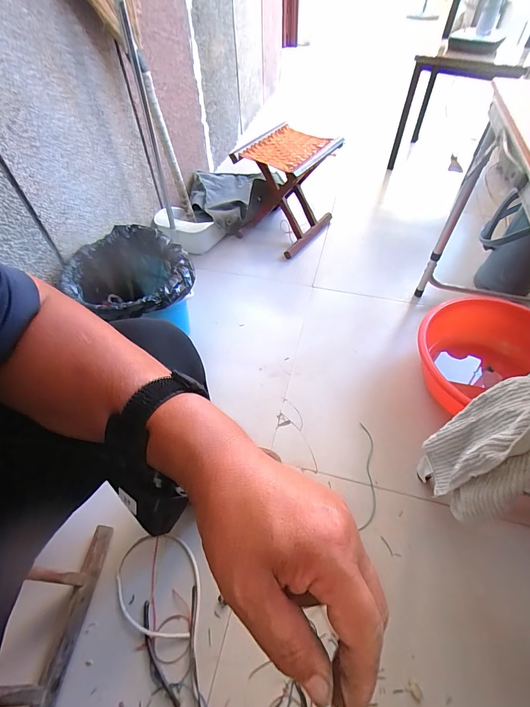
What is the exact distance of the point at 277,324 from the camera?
99.2 centimetres

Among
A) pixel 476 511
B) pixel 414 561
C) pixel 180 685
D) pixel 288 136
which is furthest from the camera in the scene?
pixel 288 136

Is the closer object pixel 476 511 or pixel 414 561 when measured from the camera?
pixel 476 511

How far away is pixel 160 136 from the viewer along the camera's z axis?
104.5 cm

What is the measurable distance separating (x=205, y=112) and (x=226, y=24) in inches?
14.90

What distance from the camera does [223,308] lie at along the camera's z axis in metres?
1.05

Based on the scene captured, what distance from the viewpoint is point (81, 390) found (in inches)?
9.26

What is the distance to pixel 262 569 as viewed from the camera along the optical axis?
0.16 meters

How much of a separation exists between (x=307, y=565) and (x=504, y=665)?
2.139 ft

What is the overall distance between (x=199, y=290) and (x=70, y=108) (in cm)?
54.4

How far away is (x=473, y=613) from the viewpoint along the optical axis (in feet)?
1.85

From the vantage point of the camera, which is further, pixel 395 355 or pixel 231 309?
pixel 231 309

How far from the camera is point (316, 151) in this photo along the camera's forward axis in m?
1.02

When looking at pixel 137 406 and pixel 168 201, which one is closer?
pixel 137 406

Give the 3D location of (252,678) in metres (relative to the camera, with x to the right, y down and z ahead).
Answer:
(-0.019, 0.510, 0.518)

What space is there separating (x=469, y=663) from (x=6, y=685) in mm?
718

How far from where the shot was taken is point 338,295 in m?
1.03

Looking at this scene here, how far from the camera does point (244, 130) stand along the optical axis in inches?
66.46

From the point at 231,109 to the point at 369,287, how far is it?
1.10 metres

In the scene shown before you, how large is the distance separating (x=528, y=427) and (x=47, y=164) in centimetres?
99.7

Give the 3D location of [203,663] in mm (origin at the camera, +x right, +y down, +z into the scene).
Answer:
(-99, 501, 534)

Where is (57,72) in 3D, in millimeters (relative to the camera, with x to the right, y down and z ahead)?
(-460, -621, 732)

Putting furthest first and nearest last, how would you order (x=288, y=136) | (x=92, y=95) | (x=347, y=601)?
(x=288, y=136)
(x=92, y=95)
(x=347, y=601)
